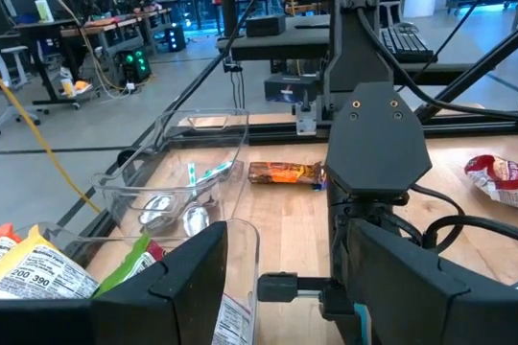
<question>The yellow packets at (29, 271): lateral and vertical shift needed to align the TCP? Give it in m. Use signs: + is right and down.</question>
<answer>[-0.196, +0.104]</answer>
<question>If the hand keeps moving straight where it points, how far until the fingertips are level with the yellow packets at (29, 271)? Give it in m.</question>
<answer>0.111</answer>
